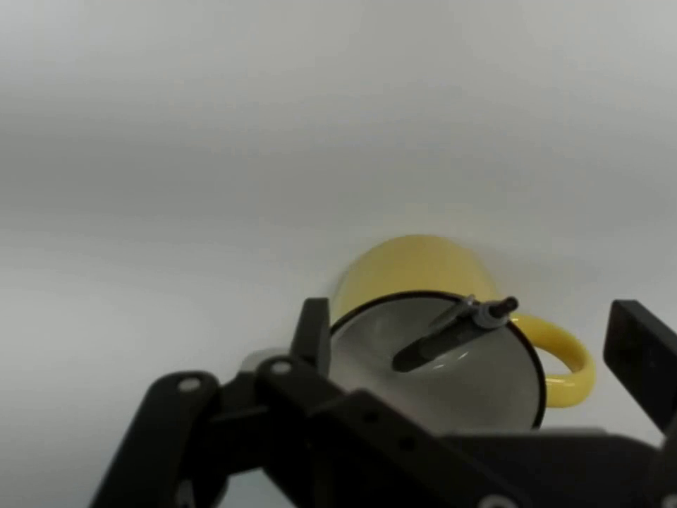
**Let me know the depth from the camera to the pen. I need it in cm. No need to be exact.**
20 centimeters

